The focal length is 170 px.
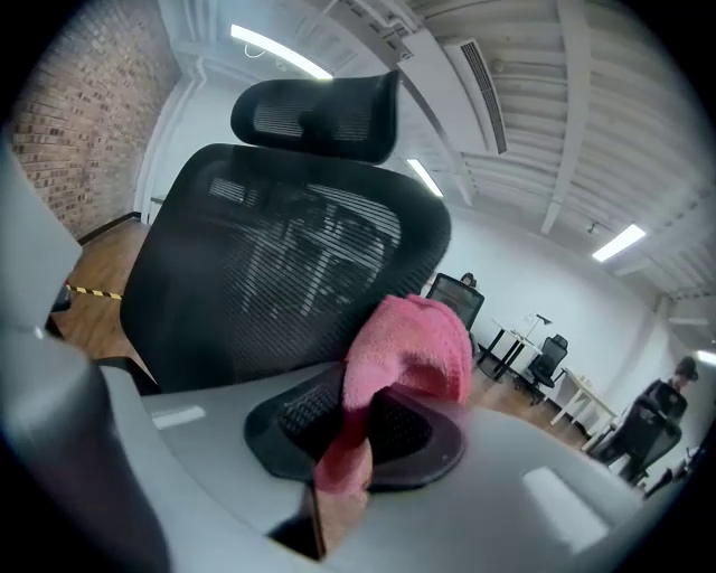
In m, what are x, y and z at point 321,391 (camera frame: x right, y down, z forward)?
(-0.017, 0.050, 0.069)

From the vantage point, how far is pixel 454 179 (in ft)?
8.176

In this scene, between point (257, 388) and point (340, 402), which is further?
point (340, 402)

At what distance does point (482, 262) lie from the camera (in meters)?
2.889

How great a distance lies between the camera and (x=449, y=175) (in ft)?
8.503

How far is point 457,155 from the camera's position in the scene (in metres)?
2.032

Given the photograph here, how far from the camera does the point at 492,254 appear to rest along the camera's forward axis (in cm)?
274.7

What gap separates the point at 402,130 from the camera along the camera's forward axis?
2.164 meters

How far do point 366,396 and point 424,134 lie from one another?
326.4 centimetres

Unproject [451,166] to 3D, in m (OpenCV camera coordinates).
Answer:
(1.475, -1.881, 2.181)

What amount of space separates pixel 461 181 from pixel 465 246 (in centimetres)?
133.2

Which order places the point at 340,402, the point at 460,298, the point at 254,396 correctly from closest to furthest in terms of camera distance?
the point at 254,396
the point at 340,402
the point at 460,298

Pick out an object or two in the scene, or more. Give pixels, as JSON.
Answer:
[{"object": "backrest", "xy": [290, 269]}, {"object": "pink cloth", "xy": [410, 346]}]

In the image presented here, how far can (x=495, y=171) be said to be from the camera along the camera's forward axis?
76.68 inches

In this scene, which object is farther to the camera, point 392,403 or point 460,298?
point 460,298

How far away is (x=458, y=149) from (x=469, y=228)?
1.894 metres

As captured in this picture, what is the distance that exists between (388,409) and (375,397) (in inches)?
0.40

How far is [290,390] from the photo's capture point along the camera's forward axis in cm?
6.0
